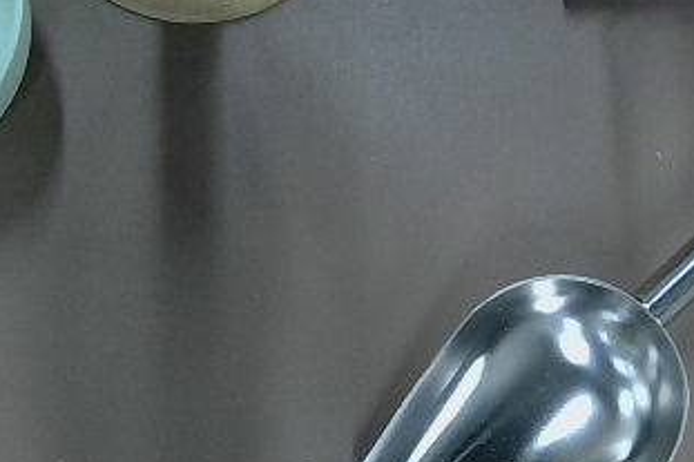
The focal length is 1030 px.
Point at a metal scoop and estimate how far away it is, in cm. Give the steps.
Position in the image: (545, 418)
Edges: (560, 275), (675, 448)
Size in the image = √((675 − 560)² + (448 − 275)²) = 208 px
Actual size ≈ 8.1 cm
Depth = focal length × actual size / size in the image = 1030 × 8.1 / 208 = 40.1 cm
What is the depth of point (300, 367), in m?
0.443
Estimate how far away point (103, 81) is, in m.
0.450
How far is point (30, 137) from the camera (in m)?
0.449
